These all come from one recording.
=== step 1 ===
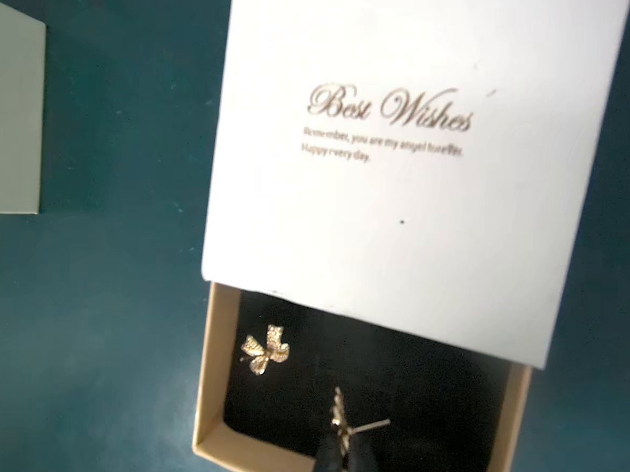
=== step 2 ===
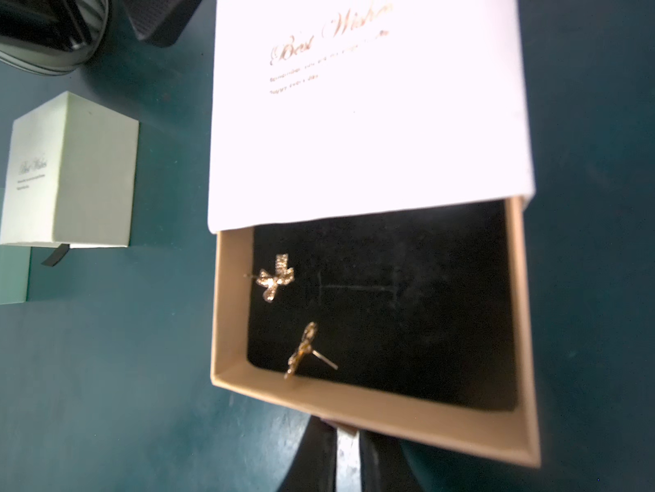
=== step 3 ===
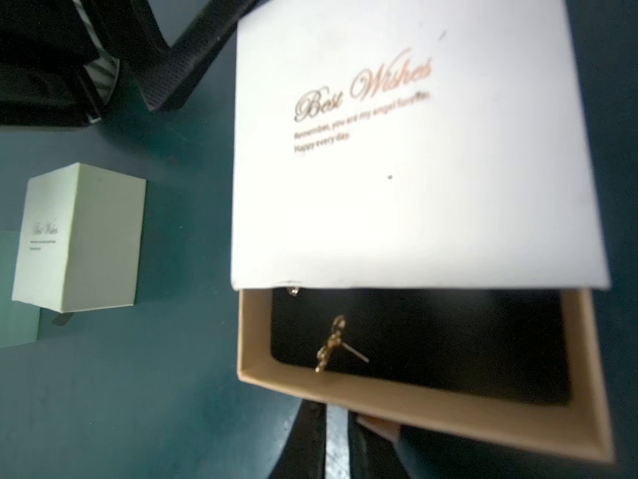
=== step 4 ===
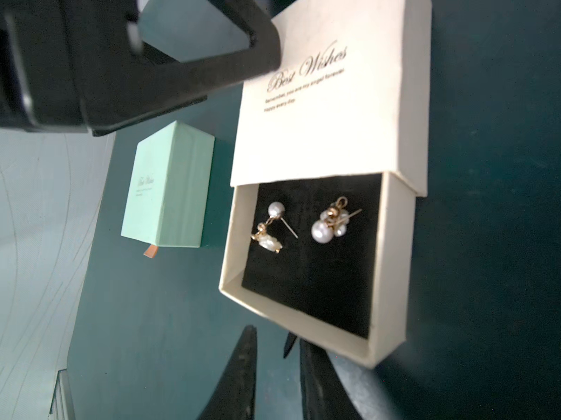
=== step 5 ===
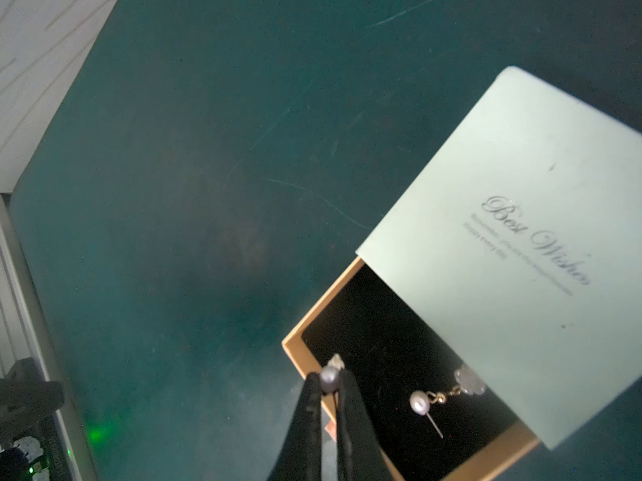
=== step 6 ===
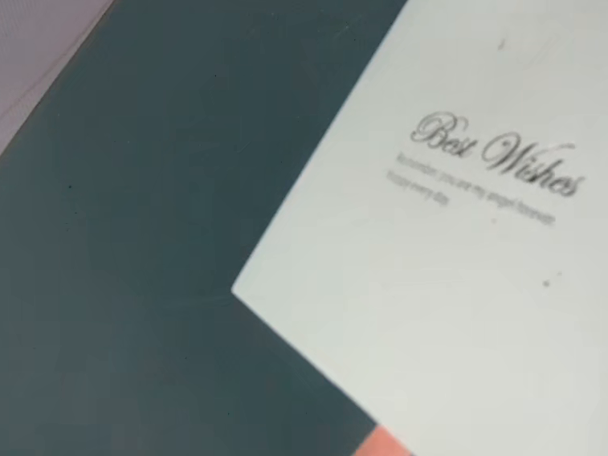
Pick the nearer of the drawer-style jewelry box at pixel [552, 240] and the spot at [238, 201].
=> the drawer-style jewelry box at pixel [552, 240]
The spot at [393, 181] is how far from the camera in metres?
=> 0.118m
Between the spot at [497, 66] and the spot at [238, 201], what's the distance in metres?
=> 0.124m
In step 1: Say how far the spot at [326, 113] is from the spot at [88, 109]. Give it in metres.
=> 0.132m
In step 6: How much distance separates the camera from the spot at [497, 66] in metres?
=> 0.113m
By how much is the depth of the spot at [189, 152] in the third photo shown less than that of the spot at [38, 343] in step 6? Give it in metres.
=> 0.091m
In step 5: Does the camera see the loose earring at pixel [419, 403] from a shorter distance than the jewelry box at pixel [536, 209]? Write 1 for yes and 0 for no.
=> 0
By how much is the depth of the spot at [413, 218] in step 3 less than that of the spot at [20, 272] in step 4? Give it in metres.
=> 0.358m
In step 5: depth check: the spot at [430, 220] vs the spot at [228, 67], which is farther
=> the spot at [228, 67]
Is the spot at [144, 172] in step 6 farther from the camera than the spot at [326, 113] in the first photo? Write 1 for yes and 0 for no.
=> 1
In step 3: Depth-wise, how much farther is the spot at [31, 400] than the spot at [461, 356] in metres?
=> 0.165m
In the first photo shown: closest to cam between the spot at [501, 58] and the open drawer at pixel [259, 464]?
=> the spot at [501, 58]
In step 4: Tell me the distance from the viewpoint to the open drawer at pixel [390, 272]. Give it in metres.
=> 0.078m
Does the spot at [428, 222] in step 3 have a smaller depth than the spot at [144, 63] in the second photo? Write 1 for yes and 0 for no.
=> 1
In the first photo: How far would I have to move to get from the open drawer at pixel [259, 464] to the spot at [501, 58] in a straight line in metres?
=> 0.124m
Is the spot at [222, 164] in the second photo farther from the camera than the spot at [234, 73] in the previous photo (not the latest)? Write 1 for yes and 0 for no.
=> 0
